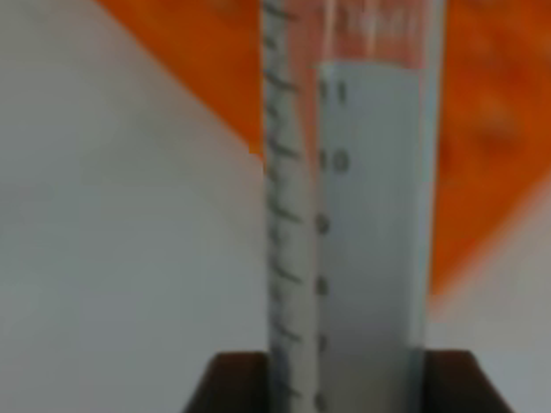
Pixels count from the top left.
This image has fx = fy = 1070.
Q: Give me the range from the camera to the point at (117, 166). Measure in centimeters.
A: 40.0
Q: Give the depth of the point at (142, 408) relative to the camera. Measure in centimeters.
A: 37.1
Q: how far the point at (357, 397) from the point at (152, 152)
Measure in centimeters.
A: 30.6
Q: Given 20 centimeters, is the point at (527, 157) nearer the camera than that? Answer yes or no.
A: no
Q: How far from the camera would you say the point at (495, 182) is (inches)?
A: 14.3
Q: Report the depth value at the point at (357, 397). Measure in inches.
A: 4.0
